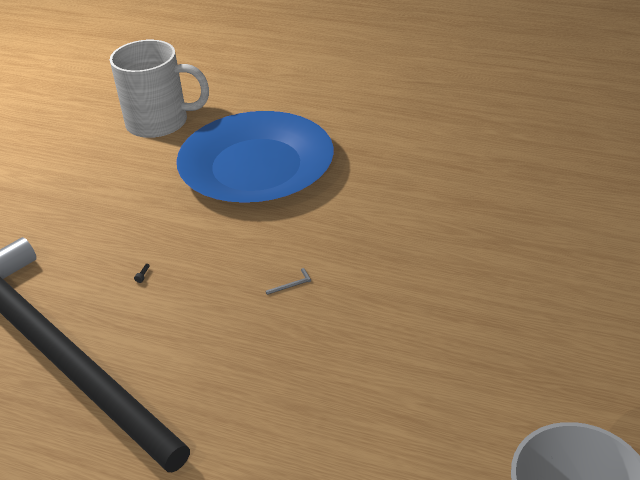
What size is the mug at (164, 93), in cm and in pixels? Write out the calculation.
Physical size ≈ 11.3 cm
Edge pixels: (151, 40), (173, 131)
Size in pixels = sqrt((173 - 151)^2 + (131 - 40)^2) = 94 px
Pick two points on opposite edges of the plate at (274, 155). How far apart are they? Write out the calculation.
Physical size ≈ 17.8 cm
Edge pixels: (176, 161), (332, 152)
Size in pixels = sqrt((332 - 176)^2 + (161 - 152)^2) = 156 px
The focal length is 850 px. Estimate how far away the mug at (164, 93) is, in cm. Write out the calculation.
Distance = focal length * physical size / size in pixels = 850 * 11.3 / 94 = 102.2 cm
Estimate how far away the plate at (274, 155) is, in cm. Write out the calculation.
Distance = focal length * physical size / size in pixels = 850 * 17.8 / 156 = 97.0 cm
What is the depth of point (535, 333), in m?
0.767
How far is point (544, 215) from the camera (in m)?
0.891
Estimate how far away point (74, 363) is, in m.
0.735
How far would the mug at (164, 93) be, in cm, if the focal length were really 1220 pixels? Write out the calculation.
Distance = focal length * physical size / size in pixels = 1220 * 11.3 / 94 = 146.7 cm
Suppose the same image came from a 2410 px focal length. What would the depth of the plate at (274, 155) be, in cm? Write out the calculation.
Distance = focal length * physical size / size in pixels = 2410 * 17.8 / 156 = 275.0 cm
